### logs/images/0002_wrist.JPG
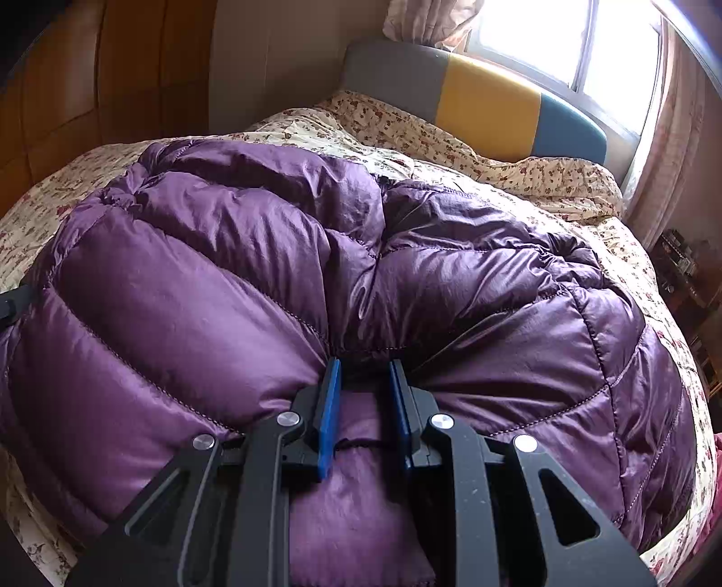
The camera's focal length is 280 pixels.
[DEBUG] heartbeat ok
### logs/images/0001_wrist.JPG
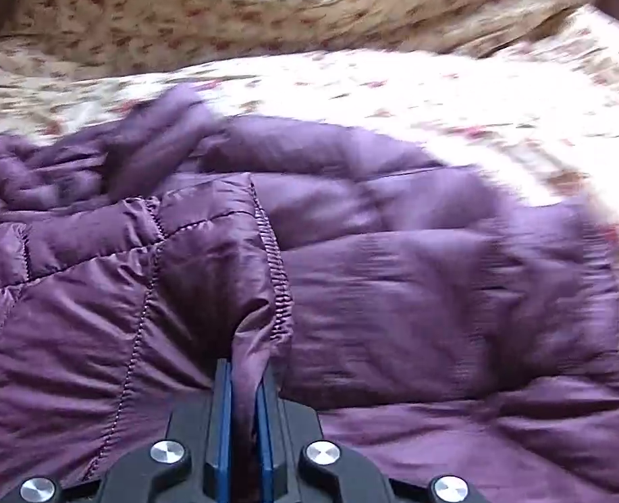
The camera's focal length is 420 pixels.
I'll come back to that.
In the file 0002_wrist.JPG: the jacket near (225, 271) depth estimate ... 102 mm
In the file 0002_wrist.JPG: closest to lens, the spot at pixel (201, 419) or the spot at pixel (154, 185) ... the spot at pixel (201, 419)
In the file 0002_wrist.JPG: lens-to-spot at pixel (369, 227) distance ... 148 mm
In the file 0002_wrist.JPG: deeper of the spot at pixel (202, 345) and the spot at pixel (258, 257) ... the spot at pixel (258, 257)
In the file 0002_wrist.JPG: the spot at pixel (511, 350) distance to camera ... 104 mm
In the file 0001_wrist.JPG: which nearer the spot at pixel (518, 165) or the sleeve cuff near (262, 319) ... the sleeve cuff near (262, 319)
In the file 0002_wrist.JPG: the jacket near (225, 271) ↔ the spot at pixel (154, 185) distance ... 82 mm
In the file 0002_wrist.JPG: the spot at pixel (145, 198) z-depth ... 105 mm
